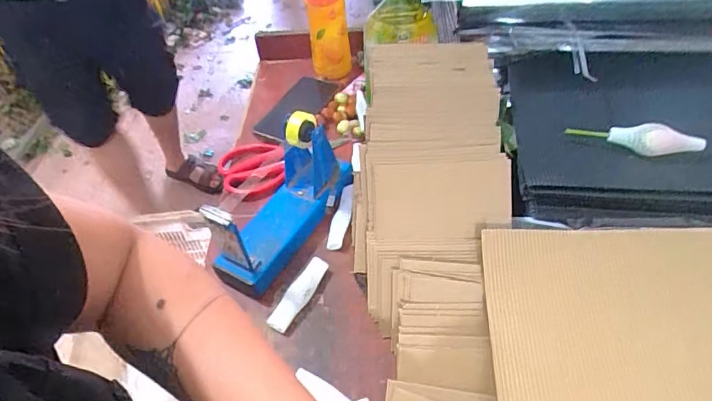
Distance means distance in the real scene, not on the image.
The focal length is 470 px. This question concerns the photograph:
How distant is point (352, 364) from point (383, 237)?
13.0 centimetres

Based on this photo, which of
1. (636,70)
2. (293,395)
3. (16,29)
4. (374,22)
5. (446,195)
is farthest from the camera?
(16,29)

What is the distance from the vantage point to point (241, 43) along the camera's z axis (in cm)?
240.2

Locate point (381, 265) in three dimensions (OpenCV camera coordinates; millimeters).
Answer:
(26, 66, 479)

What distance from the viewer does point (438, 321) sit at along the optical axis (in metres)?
0.44

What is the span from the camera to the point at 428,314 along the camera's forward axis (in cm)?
44.5

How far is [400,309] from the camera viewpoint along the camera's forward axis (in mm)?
452

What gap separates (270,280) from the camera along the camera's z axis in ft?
1.73

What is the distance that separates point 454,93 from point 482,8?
104mm

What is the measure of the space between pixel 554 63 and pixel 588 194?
0.21 meters

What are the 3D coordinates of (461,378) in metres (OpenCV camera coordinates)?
(0.092, 0.156, 0.410)

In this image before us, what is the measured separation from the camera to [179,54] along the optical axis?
2.26 m

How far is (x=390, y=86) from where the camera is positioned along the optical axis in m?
0.55

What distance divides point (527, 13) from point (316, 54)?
37.2 cm

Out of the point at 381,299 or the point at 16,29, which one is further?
the point at 16,29

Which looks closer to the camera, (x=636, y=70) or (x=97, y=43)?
(x=636, y=70)

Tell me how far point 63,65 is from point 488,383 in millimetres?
1267

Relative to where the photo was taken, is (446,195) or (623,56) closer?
(446,195)

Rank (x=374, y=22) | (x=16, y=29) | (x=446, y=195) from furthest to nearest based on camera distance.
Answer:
(x=16, y=29) → (x=374, y=22) → (x=446, y=195)

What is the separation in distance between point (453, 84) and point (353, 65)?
0.32 m

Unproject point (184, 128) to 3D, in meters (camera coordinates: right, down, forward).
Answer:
(-0.736, -0.308, 2.012)

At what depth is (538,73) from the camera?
0.57m

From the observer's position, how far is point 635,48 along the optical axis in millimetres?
555
